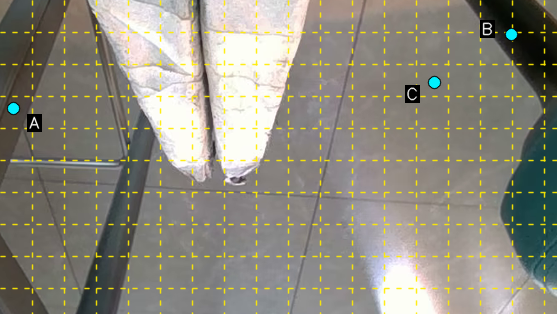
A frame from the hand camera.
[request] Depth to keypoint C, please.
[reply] 37.0 in
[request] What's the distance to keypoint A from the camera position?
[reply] 16.5 in
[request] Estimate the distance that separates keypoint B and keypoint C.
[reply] 22.6 in
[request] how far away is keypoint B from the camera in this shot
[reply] 14.9 in
